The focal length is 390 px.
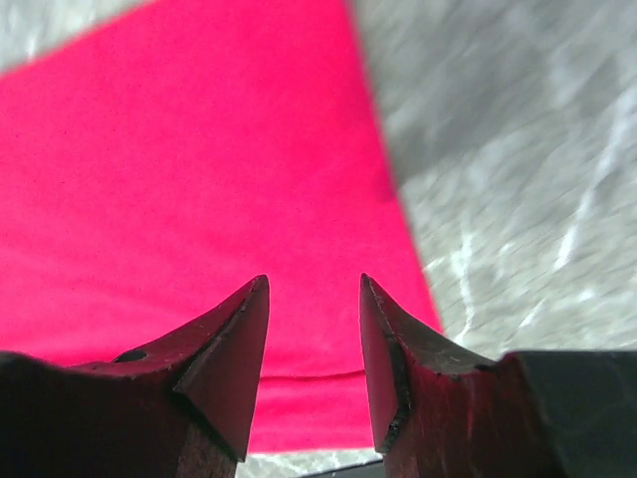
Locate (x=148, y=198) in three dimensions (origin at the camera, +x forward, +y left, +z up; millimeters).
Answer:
(185, 85, 18)

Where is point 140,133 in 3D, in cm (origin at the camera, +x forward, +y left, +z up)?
(16.4, 7.8, 4.3)

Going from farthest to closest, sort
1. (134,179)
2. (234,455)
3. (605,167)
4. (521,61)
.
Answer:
(134,179)
(605,167)
(521,61)
(234,455)

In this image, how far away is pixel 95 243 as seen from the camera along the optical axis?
0.208m

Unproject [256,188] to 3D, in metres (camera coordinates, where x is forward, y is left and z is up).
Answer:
(0.175, 0.031, 0.022)

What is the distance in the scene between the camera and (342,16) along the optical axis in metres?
0.128

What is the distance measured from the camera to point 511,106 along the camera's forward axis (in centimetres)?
14.0

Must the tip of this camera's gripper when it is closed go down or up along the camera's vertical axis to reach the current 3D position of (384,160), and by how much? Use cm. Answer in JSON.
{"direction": "up", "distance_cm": 5.0}

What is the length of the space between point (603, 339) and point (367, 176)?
0.165 meters

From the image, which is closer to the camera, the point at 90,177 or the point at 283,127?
the point at 283,127

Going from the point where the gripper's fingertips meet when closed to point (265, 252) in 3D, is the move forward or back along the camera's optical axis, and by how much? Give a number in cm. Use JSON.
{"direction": "forward", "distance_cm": 4.9}

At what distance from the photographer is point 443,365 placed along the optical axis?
67 mm

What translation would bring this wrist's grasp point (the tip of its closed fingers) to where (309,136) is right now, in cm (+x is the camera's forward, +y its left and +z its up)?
(0.8, 0.2, 5.9)

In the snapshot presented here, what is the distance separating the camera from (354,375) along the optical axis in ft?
0.832

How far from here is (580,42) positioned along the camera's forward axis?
124mm

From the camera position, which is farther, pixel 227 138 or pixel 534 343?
pixel 534 343

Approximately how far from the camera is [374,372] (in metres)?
0.101

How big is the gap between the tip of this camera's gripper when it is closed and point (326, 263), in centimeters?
5.1

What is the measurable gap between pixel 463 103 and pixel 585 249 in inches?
3.68

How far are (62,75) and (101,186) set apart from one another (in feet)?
0.169

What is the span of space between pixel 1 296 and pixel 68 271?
2.50 inches

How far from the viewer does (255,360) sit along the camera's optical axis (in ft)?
0.402

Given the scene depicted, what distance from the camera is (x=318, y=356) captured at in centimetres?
24.7

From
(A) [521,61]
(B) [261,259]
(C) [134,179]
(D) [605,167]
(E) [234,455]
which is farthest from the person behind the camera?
(B) [261,259]

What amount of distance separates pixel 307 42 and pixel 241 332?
0.323 feet

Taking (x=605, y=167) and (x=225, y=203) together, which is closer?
(x=605, y=167)

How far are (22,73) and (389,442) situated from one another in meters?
0.185
